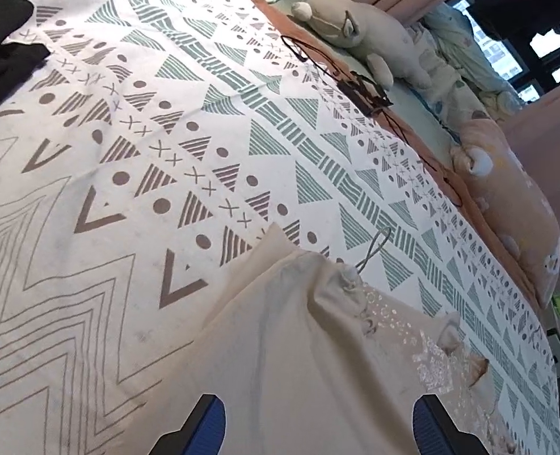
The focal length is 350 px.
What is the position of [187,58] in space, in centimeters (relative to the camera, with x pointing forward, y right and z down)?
(44.5, -13.3, -24.6)

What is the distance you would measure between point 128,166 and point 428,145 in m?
0.959

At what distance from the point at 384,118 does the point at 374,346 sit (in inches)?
25.90

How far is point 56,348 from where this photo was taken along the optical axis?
6.31 inches

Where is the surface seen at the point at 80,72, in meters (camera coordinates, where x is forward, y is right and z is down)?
(0.304, -0.212, -0.178)

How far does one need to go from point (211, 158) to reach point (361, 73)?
0.823m

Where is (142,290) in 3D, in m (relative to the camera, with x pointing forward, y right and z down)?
(0.220, -0.093, 0.038)

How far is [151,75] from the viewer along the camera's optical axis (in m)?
0.376

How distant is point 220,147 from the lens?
0.371 metres

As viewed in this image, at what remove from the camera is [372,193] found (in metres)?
0.550

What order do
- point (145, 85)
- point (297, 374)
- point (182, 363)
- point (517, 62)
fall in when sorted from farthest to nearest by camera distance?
point (517, 62), point (145, 85), point (297, 374), point (182, 363)

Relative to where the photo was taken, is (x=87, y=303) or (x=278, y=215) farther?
(x=278, y=215)

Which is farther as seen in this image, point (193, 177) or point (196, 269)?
point (193, 177)

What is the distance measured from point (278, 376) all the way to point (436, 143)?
1.083 meters

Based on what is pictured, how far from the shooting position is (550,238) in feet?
3.201

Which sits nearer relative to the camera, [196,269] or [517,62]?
[196,269]

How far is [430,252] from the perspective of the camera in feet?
1.846

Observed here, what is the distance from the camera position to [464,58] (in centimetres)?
137.4

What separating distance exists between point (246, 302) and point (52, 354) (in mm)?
145

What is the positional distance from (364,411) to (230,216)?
0.217 meters

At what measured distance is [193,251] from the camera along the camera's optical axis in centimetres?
26.3

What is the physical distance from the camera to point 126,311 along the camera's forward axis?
0.669ft

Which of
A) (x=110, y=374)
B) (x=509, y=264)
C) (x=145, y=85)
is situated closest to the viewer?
(x=110, y=374)
